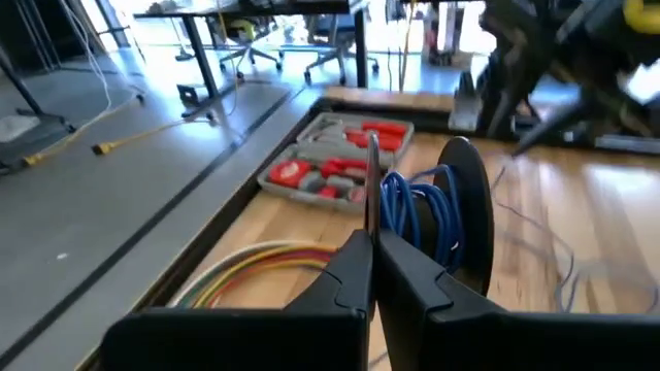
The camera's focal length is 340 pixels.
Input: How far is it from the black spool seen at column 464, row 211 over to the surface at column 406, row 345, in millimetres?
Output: 75mm
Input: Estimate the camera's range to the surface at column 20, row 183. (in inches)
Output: 89.4in
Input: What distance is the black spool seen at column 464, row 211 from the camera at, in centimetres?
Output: 12.8cm
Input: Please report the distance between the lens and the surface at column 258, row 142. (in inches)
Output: 95.4in
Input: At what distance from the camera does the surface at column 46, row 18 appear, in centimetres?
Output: 361.9cm
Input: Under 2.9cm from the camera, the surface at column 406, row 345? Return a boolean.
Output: false
